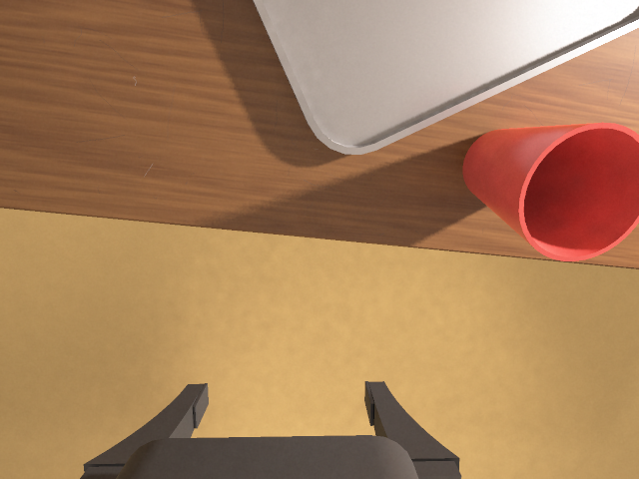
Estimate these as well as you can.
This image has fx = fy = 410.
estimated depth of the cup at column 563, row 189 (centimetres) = 30.9
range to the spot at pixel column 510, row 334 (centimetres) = 134.5
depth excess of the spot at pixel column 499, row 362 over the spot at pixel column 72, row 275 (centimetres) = 24.8
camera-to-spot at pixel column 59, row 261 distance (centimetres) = 111.5
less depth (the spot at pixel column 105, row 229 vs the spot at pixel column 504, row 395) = spot at pixel column 105, row 229
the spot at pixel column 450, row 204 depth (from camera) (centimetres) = 35.3
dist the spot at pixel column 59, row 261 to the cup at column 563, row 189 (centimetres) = 120.3
